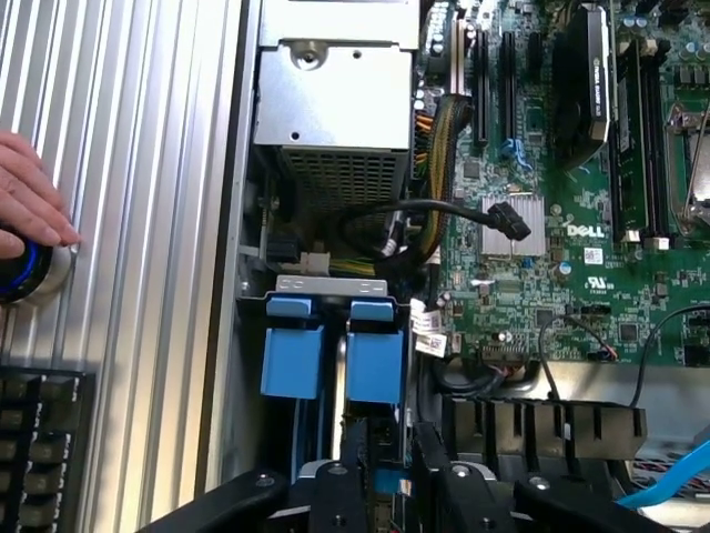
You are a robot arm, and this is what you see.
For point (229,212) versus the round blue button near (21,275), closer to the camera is point (229,212).
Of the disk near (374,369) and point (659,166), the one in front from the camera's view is the disk near (374,369).
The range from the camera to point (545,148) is 33 cm.
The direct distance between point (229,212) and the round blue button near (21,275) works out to 24 cm.
